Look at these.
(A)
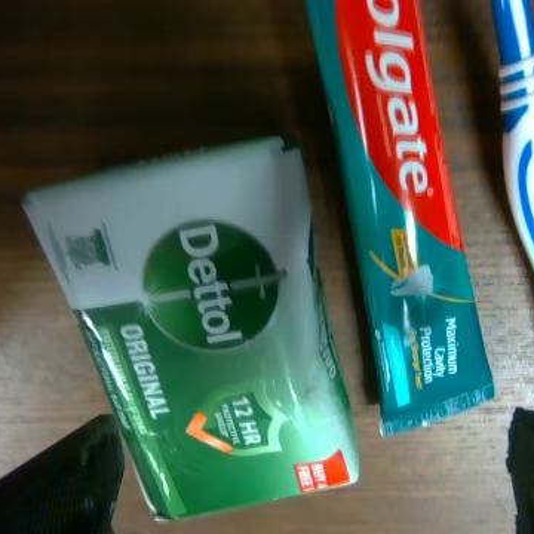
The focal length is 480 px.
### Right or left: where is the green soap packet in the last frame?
Left

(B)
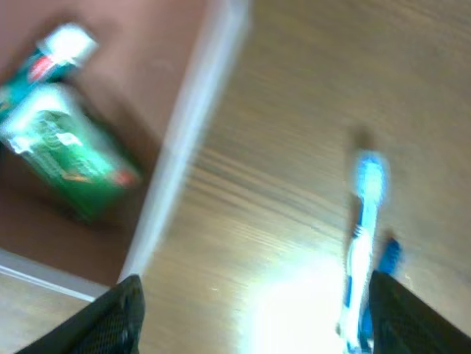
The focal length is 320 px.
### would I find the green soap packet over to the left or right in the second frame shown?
Left

